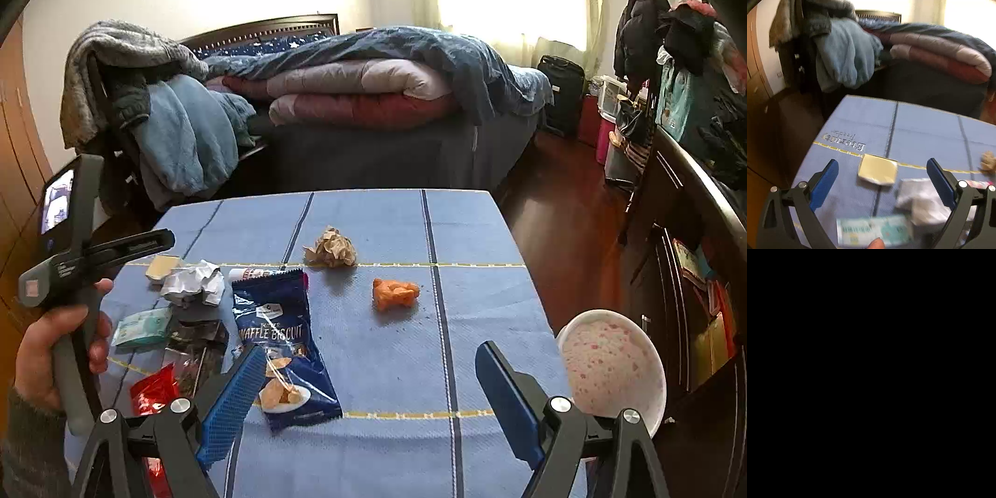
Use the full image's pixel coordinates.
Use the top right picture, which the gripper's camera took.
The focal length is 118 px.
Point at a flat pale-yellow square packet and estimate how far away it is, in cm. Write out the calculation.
Location: (877, 169)
Endpoints: (858, 166), (896, 175)
Span in pixels = √((896 − 858)² + (175 − 166)²) = 39 px
True span ≈ 5.3 cm
Depth = focal length × true span ÷ span in pixels = 118 × 5.3 ÷ 39 = 16.0 cm
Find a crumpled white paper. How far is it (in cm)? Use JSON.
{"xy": [921, 199], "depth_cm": 10.9}
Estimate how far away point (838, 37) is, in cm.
34.0
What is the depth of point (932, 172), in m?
0.094
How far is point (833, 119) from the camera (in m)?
0.242
